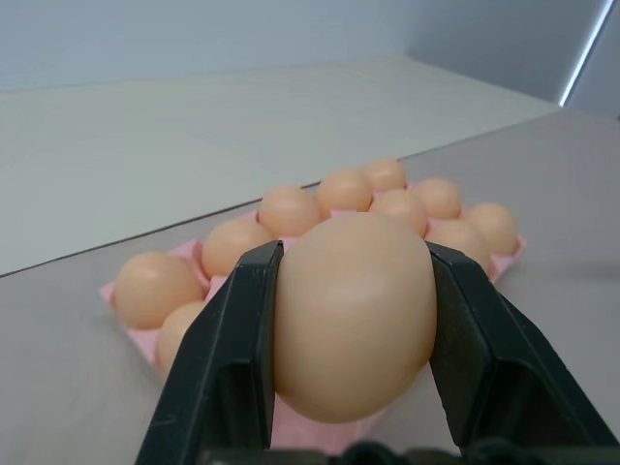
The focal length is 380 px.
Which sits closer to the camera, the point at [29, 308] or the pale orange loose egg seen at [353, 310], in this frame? The pale orange loose egg seen at [353, 310].
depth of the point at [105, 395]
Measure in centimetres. Around 16.7 centimetres.
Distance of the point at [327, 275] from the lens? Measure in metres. Around 0.079 metres.
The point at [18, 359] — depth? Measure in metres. Around 0.176 metres.
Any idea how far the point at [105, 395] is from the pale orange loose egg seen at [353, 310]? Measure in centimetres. Around 14.8 centimetres.
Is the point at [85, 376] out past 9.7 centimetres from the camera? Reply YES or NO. YES.
